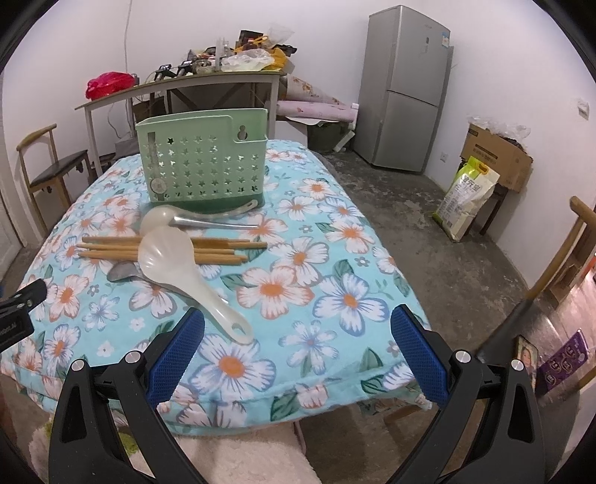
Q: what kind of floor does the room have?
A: bare grey concrete-looking floor
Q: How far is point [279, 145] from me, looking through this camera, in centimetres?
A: Around 53.2 centimetres
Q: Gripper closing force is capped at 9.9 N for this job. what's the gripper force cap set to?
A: 9.9 N
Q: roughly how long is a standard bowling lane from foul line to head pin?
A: It's about 18.3 metres, or 60 feet.
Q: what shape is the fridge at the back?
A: It's a tall, upright rectangular box.
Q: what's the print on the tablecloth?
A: flowers and leaves
